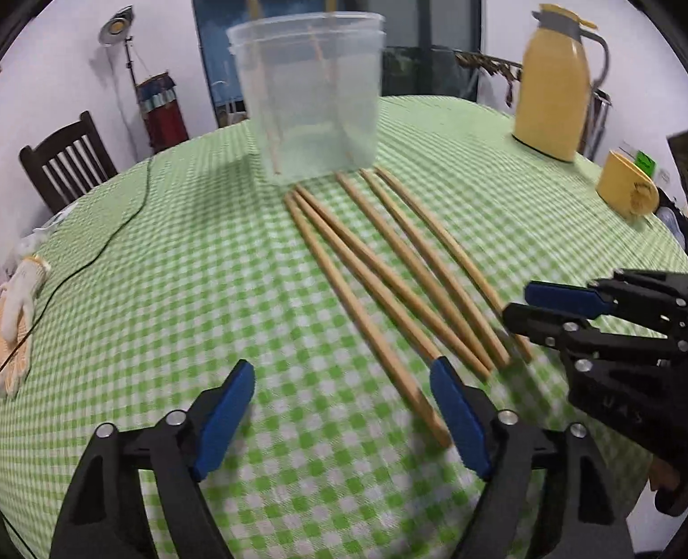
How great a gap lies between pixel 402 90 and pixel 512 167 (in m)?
2.245

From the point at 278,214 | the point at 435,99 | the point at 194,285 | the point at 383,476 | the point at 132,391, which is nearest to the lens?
the point at 383,476

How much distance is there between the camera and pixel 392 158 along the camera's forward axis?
1.004 feet

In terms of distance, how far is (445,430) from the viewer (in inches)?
4.35

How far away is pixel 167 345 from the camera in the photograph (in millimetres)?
150

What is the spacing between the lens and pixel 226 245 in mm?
213

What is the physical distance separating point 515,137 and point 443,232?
406 millimetres

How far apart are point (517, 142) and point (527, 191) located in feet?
0.704

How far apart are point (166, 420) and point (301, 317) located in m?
0.103

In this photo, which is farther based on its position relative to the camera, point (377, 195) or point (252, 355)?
point (377, 195)

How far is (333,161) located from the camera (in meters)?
0.276

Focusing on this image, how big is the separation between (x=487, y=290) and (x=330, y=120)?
0.211 metres

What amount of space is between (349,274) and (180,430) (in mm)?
140

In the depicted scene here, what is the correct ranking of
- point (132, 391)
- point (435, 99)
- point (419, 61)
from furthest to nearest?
point (419, 61) → point (435, 99) → point (132, 391)

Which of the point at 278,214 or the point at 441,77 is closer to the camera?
the point at 278,214

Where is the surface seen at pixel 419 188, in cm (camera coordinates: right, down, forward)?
(7.4, -9.1, 25.5)

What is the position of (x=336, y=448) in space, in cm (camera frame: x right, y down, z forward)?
(-0.3, 7.7, 10.9)

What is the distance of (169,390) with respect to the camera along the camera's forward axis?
12.9 centimetres

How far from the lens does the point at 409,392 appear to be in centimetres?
12.5

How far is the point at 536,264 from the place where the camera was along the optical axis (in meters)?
0.180

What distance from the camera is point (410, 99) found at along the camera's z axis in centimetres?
57.7

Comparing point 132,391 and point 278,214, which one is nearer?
point 132,391

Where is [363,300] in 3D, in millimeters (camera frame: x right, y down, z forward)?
(12, 13, 167)
